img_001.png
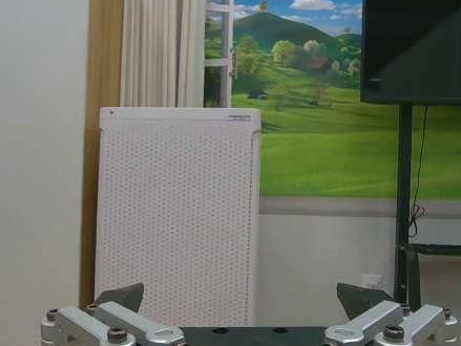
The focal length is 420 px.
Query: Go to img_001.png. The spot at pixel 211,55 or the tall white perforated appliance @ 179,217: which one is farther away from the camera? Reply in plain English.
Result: The spot at pixel 211,55 is the farther one.
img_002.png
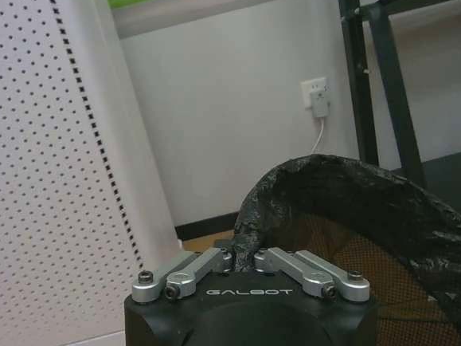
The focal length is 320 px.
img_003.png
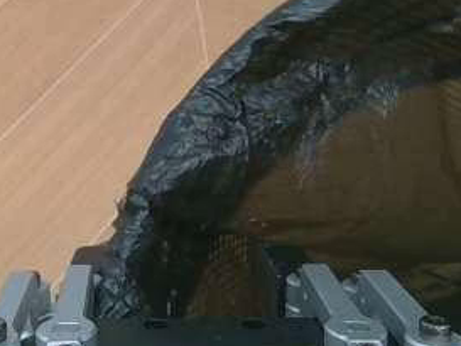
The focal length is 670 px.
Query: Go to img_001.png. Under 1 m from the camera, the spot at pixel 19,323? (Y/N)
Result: N
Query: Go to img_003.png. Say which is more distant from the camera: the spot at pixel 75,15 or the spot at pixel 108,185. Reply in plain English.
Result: The spot at pixel 75,15 is more distant.
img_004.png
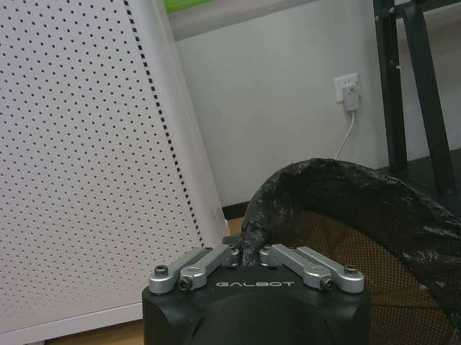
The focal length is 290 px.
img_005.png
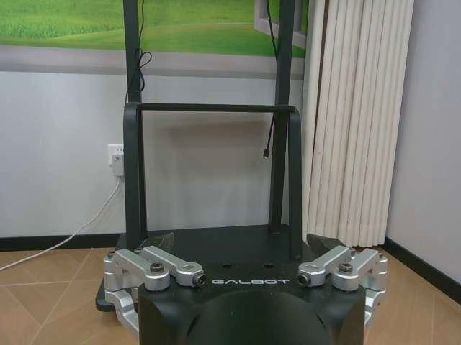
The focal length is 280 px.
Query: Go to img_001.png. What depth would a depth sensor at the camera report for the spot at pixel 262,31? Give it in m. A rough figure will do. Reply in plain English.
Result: Looks like 1.9 m.
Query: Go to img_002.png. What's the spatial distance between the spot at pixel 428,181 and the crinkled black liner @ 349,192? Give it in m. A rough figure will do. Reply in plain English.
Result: About 0.8 m apart.
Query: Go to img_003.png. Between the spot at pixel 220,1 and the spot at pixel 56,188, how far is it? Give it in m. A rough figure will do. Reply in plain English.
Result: Straight line: 0.2 m.
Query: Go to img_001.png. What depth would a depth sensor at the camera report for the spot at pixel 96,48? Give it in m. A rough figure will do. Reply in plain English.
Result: The spot at pixel 96,48 sits about 1.6 m away.
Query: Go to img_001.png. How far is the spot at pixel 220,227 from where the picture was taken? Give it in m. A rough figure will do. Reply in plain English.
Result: About 1.4 m.
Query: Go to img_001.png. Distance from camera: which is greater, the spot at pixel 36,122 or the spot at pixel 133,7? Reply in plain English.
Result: Probably the spot at pixel 133,7.
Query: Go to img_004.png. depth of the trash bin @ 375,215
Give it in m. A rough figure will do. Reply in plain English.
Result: 0.3 m.
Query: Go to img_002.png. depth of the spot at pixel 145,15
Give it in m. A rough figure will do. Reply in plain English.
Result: About 0.9 m.
